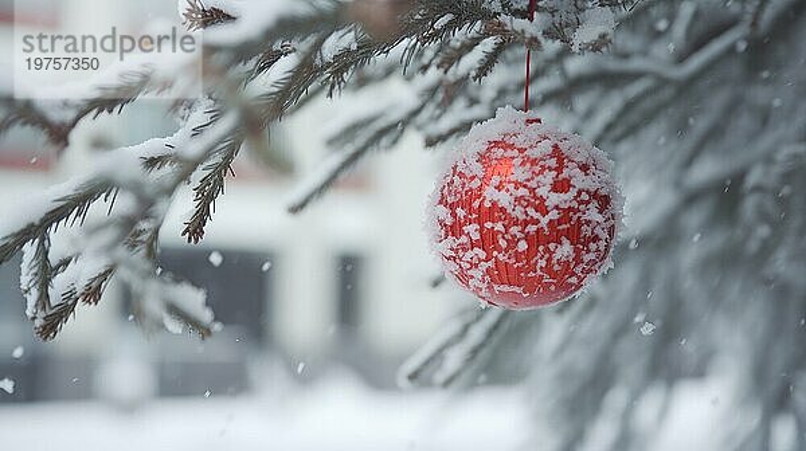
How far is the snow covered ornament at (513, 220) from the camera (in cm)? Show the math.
Edges: (515, 108), (515, 309)
True size ≈ 7.9 cm
Size in pixels = 309 − 108 = 201 px
Focal length ≈ 1940 px
Depth = focal length × true size / size in pixels = 1940 × 7.9 / 201 = 76.2 cm
